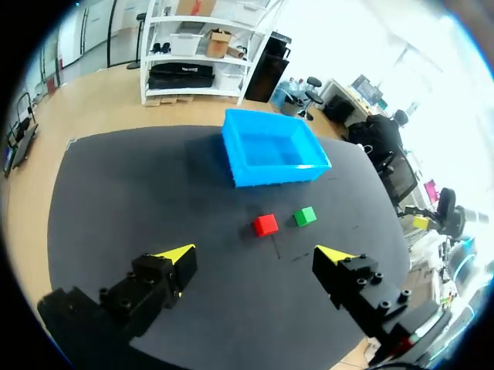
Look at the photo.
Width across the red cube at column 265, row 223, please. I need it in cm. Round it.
4
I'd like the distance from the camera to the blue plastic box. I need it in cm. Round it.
41
